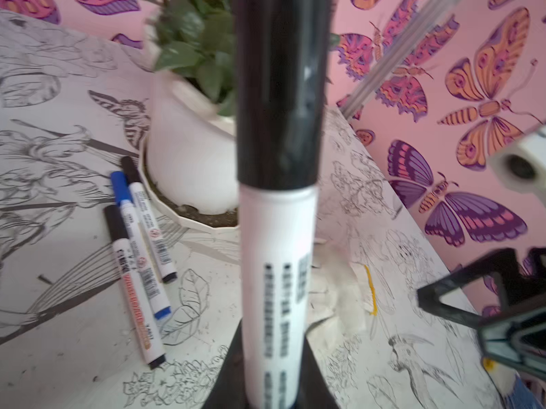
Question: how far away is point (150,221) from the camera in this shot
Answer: Its depth is about 223 mm.

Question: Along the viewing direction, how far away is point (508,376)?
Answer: Roughly 416 mm from the viewpoint.

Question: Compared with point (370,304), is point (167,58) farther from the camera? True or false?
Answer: false

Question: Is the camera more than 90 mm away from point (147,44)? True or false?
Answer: true

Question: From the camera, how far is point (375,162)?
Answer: It's about 695 mm away.

